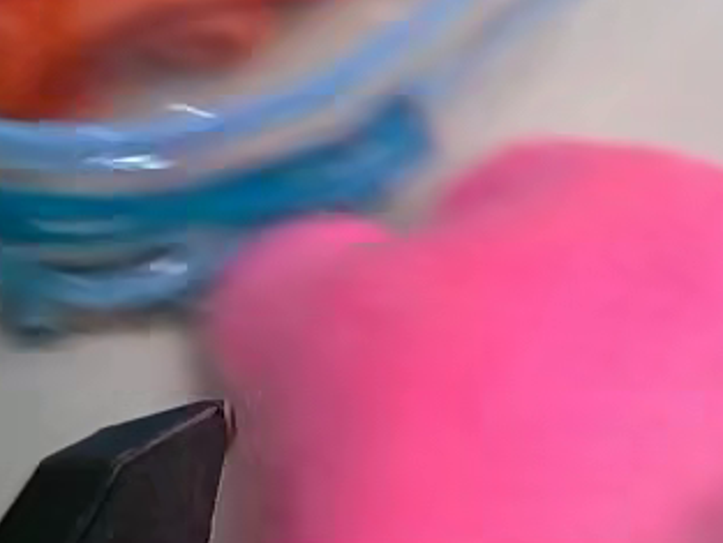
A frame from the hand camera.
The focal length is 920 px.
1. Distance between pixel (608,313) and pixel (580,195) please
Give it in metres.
Roughly 0.020 m.
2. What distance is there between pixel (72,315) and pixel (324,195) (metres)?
Looks like 0.047 m.
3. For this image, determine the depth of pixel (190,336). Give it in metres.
Looks like 0.161 m.
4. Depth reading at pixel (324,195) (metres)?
Approximately 0.166 m.
